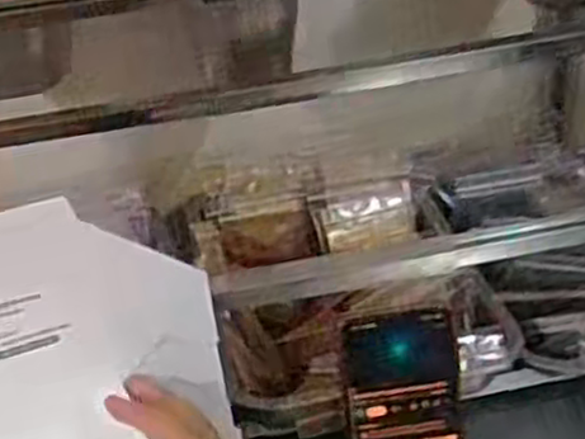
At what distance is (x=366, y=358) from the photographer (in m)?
0.598

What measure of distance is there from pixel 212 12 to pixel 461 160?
302mm

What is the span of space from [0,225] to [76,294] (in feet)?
0.176

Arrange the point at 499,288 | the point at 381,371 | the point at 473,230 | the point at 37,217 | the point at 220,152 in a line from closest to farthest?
the point at 37,217, the point at 381,371, the point at 499,288, the point at 473,230, the point at 220,152

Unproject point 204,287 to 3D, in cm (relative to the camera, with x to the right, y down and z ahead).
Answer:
(-4.8, 3.7, 49.8)

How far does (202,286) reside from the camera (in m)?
0.497

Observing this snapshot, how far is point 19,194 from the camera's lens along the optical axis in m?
0.811

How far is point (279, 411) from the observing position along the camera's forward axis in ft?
2.018

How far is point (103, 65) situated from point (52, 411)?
0.916 feet

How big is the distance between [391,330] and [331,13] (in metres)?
0.319

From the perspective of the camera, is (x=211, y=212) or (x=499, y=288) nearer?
(x=499, y=288)

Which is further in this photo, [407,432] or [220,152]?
[220,152]

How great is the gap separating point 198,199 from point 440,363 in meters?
0.324

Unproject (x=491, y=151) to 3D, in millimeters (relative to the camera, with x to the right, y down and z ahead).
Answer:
(178, -60, 855)

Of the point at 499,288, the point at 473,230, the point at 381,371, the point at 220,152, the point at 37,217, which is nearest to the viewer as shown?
the point at 37,217

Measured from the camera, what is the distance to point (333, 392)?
1.976ft

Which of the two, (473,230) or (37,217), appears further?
(473,230)

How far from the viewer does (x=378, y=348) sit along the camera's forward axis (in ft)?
1.962

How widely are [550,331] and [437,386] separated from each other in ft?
0.330

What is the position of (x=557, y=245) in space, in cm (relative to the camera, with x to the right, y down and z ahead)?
(20.3, 2.1, 73.1)

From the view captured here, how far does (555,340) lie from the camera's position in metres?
0.639

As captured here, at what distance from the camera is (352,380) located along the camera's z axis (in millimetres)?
599

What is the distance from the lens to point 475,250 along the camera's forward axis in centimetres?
75.4
